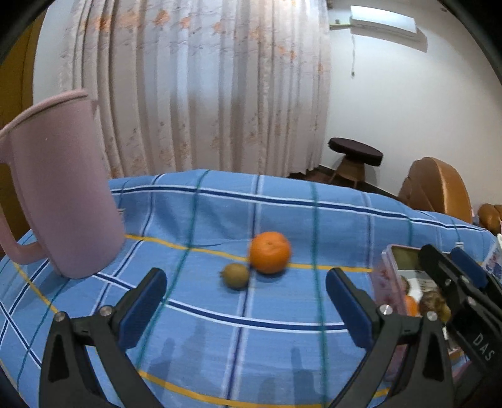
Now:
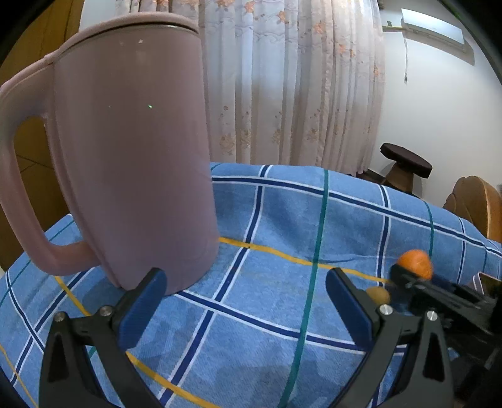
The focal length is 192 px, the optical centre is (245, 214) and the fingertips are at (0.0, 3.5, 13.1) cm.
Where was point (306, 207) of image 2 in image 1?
[182, 203]
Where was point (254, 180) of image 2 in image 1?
[148, 188]
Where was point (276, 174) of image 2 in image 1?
[163, 181]
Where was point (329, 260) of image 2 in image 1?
[201, 245]
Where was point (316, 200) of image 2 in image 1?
[189, 197]
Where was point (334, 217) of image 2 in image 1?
[203, 208]
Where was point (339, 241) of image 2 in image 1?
[209, 228]
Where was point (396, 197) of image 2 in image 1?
[271, 184]
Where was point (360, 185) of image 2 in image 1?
[234, 179]
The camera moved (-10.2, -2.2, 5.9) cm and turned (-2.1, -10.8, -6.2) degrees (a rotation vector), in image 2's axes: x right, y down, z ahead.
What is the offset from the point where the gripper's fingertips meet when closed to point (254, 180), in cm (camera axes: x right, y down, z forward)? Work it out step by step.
Same point in image 1: (148, 188)
Lens distortion: too large to triangulate
Depth: about 23.0 cm
Right of the camera = (x - centre x) * depth / focal length = (254 - 245) * 23.0 / 192 = 1.1 cm
Down from the camera = (y - centre y) * depth / focal length = (180 - 214) * 23.0 / 192 = -4.1 cm
Offset = (right, down, depth) - fingertips = (1.1, -4.1, 23.0) - (0.0, 3.5, 13.1) = (1.1, -7.6, 9.9) cm
Between the fingers? no
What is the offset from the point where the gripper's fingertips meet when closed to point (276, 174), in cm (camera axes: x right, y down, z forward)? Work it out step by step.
Same point in image 1: (163, 181)
Lens distortion: too large to triangulate
Depth: about 22.6 cm
Right of the camera = (x - centre x) * depth / focal length = (276 - 245) * 22.6 / 192 = 3.6 cm
Down from the camera = (y - centre y) * depth / focal length = (174 - 214) * 22.6 / 192 = -4.7 cm
Offset = (right, down, depth) - fingertips = (3.6, -4.7, 22.6) - (0.0, 3.5, 13.1) = (3.6, -8.2, 9.5) cm
Between the fingers? no
